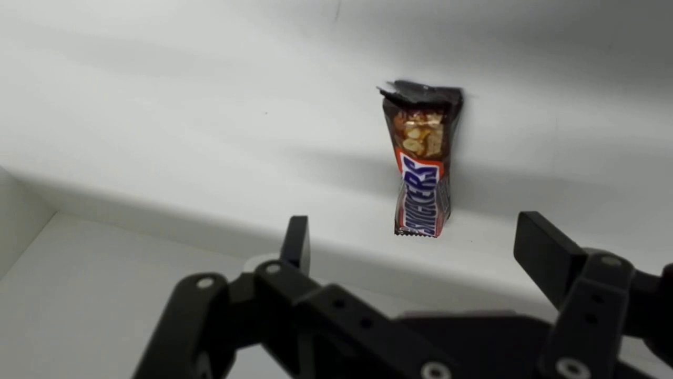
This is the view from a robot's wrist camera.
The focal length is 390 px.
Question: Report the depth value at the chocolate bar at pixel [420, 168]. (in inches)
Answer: 8.1 inches.

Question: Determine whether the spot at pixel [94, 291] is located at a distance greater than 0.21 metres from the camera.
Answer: Yes.

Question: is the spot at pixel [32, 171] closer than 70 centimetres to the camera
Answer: Yes.

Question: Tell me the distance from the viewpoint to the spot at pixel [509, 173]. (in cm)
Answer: 21.9 centimetres.

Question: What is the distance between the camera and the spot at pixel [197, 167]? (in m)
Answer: 0.304 metres.

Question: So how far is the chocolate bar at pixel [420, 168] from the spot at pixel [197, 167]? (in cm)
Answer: 18.4 centimetres.

